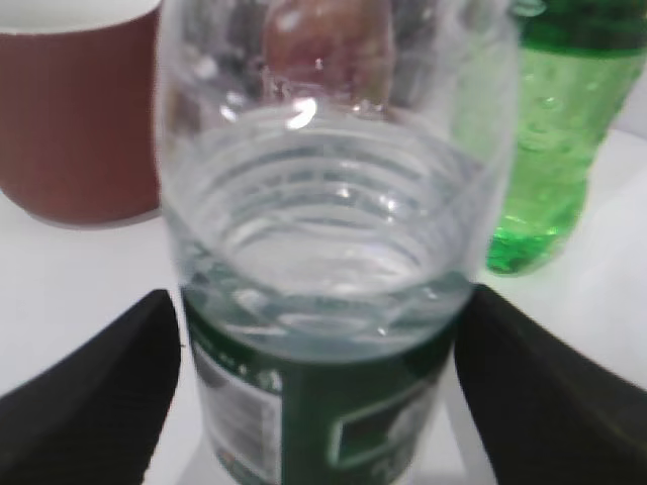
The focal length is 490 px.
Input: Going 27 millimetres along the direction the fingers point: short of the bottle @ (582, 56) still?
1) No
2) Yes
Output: 2
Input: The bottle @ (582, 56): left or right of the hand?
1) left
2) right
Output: 2
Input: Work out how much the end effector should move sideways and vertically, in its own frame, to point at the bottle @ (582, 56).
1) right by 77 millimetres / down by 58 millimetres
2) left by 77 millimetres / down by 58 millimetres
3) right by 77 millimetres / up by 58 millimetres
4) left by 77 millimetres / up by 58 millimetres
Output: 3
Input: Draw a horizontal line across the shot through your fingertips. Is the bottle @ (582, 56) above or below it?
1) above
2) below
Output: 1
